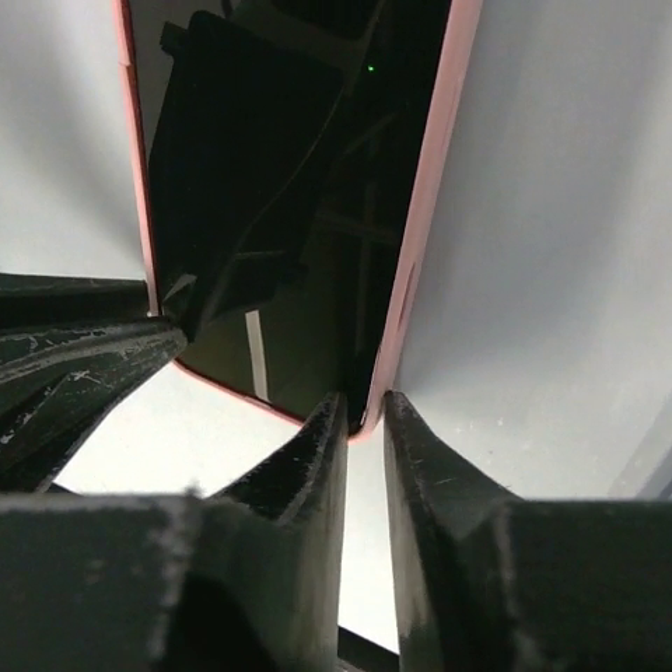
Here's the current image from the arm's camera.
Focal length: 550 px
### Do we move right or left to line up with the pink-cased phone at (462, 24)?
Right.

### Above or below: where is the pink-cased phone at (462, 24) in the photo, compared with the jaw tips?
The pink-cased phone at (462, 24) appears above the jaw tips in the photo.

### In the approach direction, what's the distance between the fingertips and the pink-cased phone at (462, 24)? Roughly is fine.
1 inch.

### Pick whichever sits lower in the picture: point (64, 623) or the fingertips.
In the picture, point (64, 623) appears lower than the fingertips.

